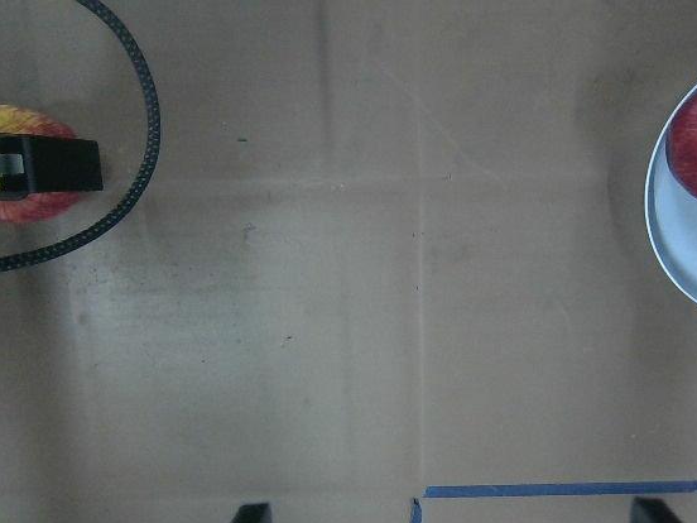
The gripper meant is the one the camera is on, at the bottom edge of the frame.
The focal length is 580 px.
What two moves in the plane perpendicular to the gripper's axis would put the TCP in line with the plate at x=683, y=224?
right by 182 millimeters, then up by 90 millimeters
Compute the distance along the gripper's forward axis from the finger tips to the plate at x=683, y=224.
256 millimeters
